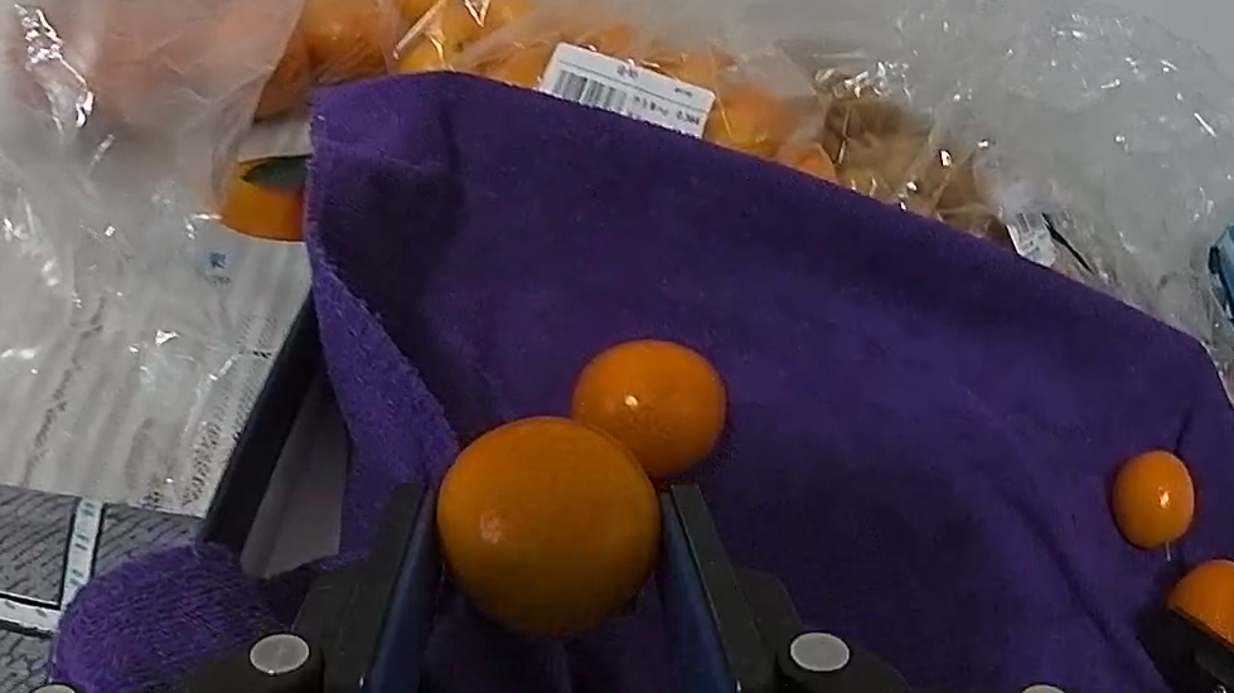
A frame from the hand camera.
Ignore everything else; how wide is the orange at [547, 517]? Don't use digits.

Thirty-one millimetres.

Tell me how far it is between the purple towel at [933, 403] and the orange at [547, 517]. Don't use digits.

One hundred sixty-nine millimetres.

distance from camera to the orange at [547, 517]? Don't use digits.

One hundred three millimetres.

